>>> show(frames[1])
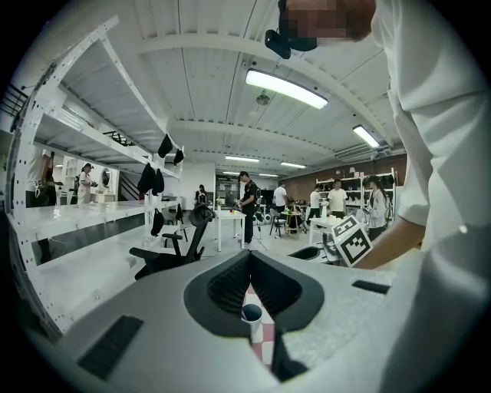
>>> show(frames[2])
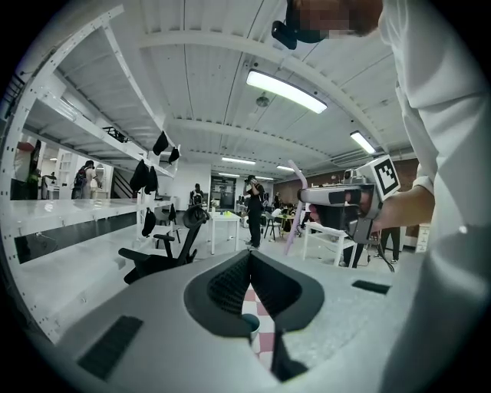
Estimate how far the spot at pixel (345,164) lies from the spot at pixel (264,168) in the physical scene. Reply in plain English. It's about 3.18 meters.
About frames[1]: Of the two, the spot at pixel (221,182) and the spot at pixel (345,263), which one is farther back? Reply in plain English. It would be the spot at pixel (221,182).
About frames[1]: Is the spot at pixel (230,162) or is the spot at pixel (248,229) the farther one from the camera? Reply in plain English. The spot at pixel (230,162) is the more distant one.
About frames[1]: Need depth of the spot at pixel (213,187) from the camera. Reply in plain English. It's 4.98 meters away.
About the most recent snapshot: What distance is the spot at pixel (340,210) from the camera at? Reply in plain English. 0.18 meters, roughly.
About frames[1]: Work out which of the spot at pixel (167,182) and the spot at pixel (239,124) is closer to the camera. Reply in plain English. The spot at pixel (239,124), I think.
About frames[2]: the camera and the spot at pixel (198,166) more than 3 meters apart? Yep
